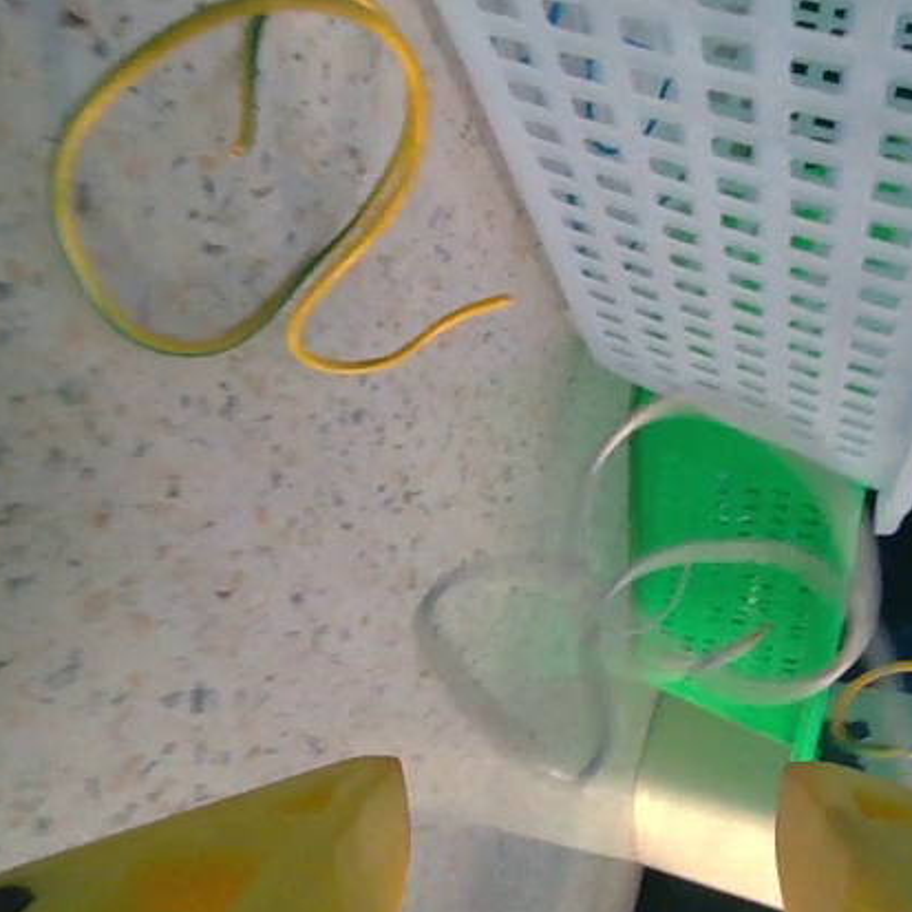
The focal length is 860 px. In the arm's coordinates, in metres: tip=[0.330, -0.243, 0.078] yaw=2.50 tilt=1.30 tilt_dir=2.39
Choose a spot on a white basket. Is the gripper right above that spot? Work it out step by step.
White basket: pixel (782, 166)
Spot straight below the gripper: (88, 678)
Offset right in the picture ≈ 0.094 m
Offset up in the picture ≈ 0.048 m
Picture right, in the arm's axes = (cos(yaw), sin(yaw)) = (cos(2.50), sin(2.50)) = (-0.801, 0.598)
Picture up, in the arm's axes = (-sin(yaw), cos(yaw)) = (-0.598, -0.801)
Move = offset right × picture right + offset up × picture up = 0.094 × (-0.801, 0.598) + 0.048 × (-0.598, -0.801) = (-0.104, 0.018) m
Goal = tip + move = (0.330, -0.243) + (-0.104, 0.018) = (0.226, -0.225) m
Length of the move = √((-0.104)² + 0.018²) = 0.106 m
Lined up (within 0.02 m)? 0.106 ≥ 0.02, so no
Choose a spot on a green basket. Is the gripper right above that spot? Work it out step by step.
Green basket: pixel (707, 482)
Spot straight below the gripper: (88, 678)
Offset right in the picture ≈ 0.245 m
Offset up in the picture ≈ -0.111 m, ignoring height (the point only appears above the landing spot because of the viewpoint)
Picture right, in the arm's axes = (cos(yaw), sin(yaw)) = (cos(2.50), sin(2.50)) = (-0.801, 0.598)
Picture up, in the arm's axes = (-sin(yaw), cos(yaw)) = (-0.598, -0.801)
Move = offset right × picture right + offset up × picture up = 0.245 × (-0.801, 0.598) + (-0.111) × (-0.598, -0.801) = (-0.130, 0.235) m
Goal = tip + move = (0.330, -0.243) + (-0.130, 0.235) = (0.200, -0.008) m
Length of the move = √((-0.130)² + 0.235²) = 0.269 m
Lined up (within 0.02 m)? 0.269 ≥ 0.02, so no
